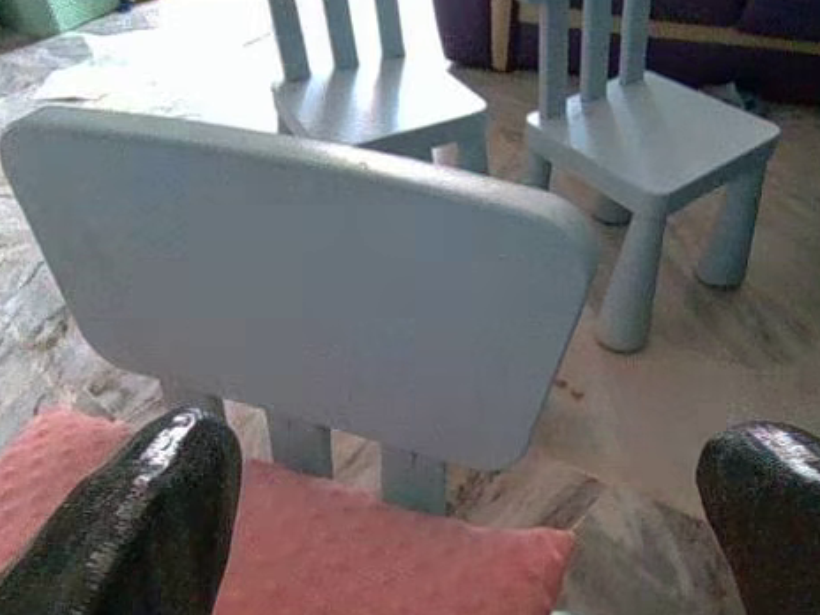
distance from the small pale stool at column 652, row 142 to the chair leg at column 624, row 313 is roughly 262 millimetres
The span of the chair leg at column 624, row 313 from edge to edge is 68 millimetres.
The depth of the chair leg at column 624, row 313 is 1153 millimetres.
